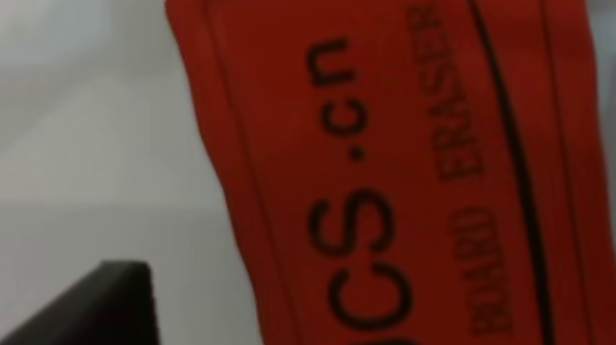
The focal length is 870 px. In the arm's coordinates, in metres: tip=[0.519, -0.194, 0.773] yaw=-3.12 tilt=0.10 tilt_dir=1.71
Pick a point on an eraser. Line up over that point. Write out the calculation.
Eraser: at (392, 160)
Going straight down, the gripper lands at: (447, 254)
Gap right in the image ≈ -0.008 m
Gap up in the image ≈ 0.015 m
Image right, in the arm's axes = (cos(yaw), sin(yaw)) = (cos(-3.12), sin(-3.12)) = (-1.000, -0.022)
Image up, in the arm's axes = (-sin(yaw), cos(yaw)) = (0.022, -1.000)
Move = gap right × image right + gap up × image up = -0.008 × (-1.000, -0.022) + 0.015 × (0.022, -1.000) = (0.008, -0.015) m
Target = tip + move = (0.519, -0.194) + (0.008, -0.015) = (0.527, -0.209) m
Distance to move = √(0.008² + (-0.015)²) = 0.017 m
Lined up before the move (within 0.02 m)? 0.017 < 0.02, so yes
